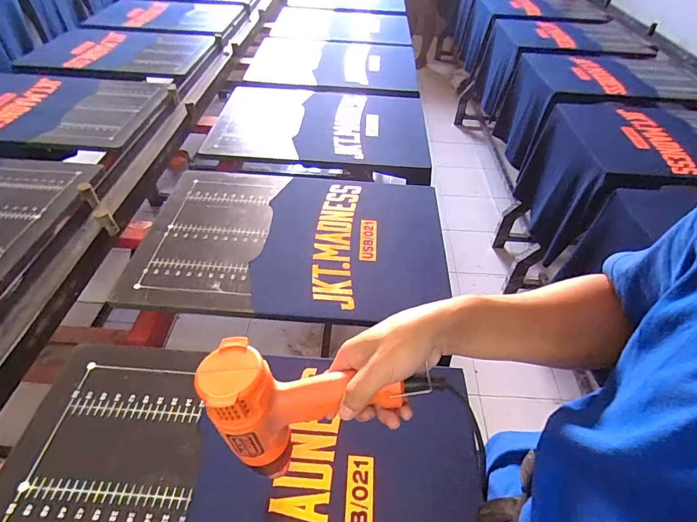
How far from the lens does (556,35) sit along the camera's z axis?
2.022 metres

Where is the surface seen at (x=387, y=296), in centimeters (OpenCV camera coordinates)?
(7.3, 6.6, 74.5)

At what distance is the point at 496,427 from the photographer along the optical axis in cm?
100.2

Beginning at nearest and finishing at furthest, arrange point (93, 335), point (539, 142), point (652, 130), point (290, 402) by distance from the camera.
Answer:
point (290, 402)
point (93, 335)
point (652, 130)
point (539, 142)

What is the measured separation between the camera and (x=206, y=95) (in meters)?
1.658

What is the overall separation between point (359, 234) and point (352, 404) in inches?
20.60

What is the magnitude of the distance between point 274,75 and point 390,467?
145.4 cm

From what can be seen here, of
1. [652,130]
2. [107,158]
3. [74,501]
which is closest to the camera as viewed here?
[74,501]

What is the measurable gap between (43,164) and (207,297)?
0.691m

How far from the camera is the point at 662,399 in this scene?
25.6 cm

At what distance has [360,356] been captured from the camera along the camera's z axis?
369 millimetres

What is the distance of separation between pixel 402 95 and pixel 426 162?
1.127 feet

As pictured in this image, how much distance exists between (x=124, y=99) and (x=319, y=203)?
0.828 meters

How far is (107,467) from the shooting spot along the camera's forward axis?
1.682 feet

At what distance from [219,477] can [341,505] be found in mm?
156

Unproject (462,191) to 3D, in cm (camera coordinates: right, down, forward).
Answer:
(75.3, -46.2, 259.4)

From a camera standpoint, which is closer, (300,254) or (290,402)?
(290,402)

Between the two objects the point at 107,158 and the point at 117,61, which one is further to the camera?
the point at 117,61

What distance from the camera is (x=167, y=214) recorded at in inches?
35.13

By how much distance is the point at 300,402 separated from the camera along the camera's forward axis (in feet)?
1.223

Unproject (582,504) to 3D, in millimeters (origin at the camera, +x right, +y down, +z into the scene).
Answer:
(176, 182, 303)

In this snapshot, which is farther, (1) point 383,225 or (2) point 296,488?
(1) point 383,225

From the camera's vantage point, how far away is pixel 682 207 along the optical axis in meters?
1.061
